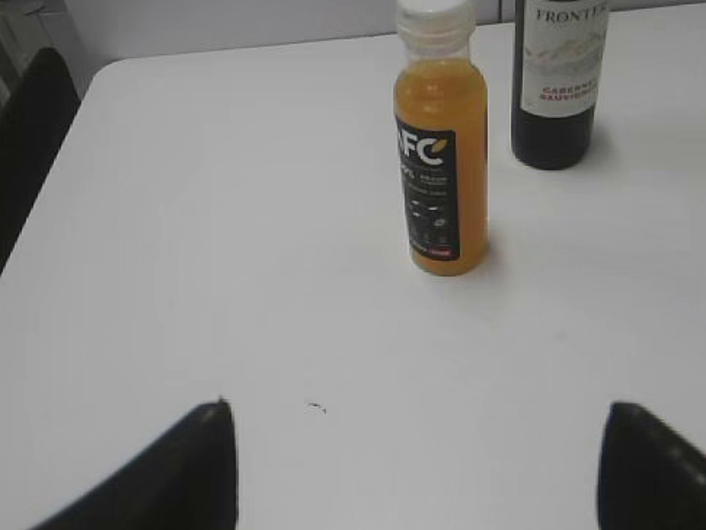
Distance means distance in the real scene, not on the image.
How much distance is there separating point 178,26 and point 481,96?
1.361 ft

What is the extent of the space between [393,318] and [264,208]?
0.485 ft

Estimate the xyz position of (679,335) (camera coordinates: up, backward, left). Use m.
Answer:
(-0.043, -0.419, -0.196)

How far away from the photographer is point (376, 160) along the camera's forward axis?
1.865 feet

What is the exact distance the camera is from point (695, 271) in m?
0.453

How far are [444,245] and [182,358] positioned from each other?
0.581 feet

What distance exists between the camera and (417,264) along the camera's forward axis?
483 mm

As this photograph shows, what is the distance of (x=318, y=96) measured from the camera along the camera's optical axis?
640 millimetres

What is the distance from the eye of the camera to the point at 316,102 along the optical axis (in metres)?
0.634

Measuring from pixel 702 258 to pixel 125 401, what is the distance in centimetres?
37.4

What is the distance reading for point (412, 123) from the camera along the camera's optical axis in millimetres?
386

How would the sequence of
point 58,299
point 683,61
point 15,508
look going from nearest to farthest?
1. point 15,508
2. point 58,299
3. point 683,61

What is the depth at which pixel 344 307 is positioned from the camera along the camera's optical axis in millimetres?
463

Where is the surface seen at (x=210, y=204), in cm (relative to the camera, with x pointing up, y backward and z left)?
(4.6, -54.9, 10.7)

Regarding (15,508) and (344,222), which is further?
(344,222)

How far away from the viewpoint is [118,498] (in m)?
0.088

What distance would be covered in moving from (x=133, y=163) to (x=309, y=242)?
0.596 feet

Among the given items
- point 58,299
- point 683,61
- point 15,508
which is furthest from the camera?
point 683,61

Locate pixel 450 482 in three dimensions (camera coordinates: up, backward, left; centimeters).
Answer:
(-11.4, -37.1, -5.1)

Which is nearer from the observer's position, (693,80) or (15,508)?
(15,508)

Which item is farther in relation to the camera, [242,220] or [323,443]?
[242,220]

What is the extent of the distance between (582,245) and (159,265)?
29.3cm

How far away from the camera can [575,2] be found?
426 mm
